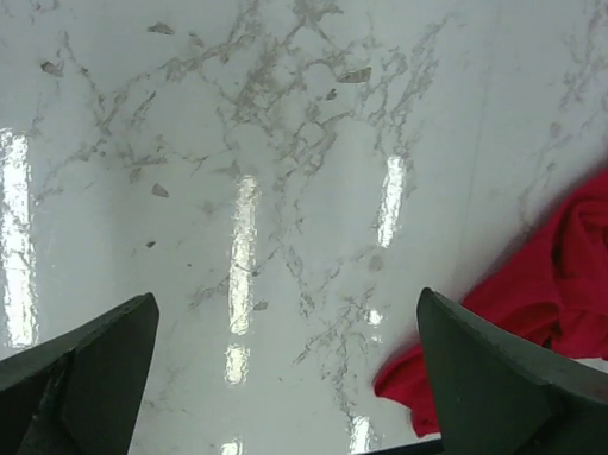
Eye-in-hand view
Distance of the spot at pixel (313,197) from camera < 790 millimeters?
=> yes
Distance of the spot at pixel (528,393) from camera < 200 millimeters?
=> yes
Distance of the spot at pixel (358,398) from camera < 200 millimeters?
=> no
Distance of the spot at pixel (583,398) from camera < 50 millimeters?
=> no
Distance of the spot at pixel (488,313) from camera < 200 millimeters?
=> no
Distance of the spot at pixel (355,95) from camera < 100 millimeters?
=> no
